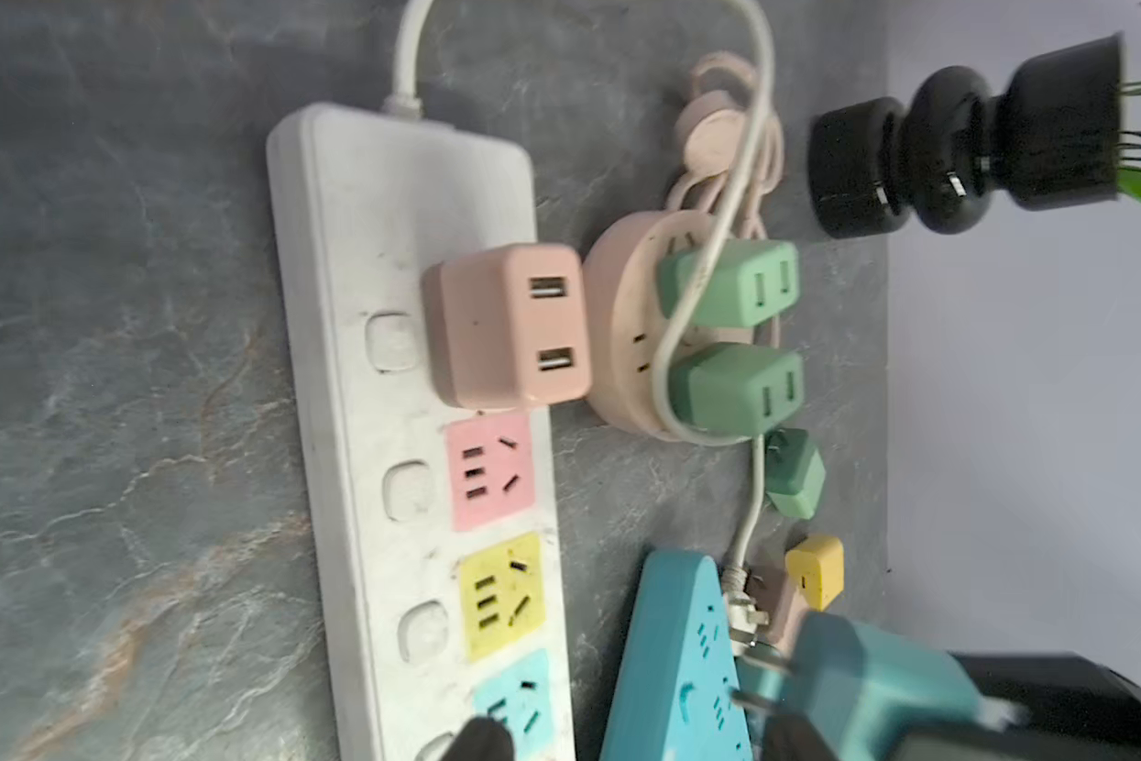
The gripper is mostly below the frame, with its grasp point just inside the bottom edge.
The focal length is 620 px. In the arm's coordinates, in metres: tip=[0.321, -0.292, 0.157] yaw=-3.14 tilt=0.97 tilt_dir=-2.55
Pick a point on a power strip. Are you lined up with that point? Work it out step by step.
Power strip: at (349, 237)
Going straight down, the gripper lands at: (269, 586)
Gap right in the image ≈ 0.006 m
Gap up in the image ≈ 0.092 m
Image right, in the arm's axes = (cos(yaw), sin(yaw)) = (cos(-3.14), sin(-3.14)) = (-1.000, -0.002)
Image up, in the arm's axes = (-sin(yaw), cos(yaw)) = (0.002, -1.000)
Move = gap right × image right + gap up × image up = 0.006 × (-1.000, -0.002) + 0.092 × (0.002, -1.000) = (-0.006, -0.092) m
New position = tip + move = (0.321, -0.292) + (-0.006, -0.092) = (0.315, -0.384) m
Distance to move = √((-0.006)² + (-0.092)²) = 0.092 m
Lined up (within 0.02 m)? 0.092 ≥ 0.02, so no
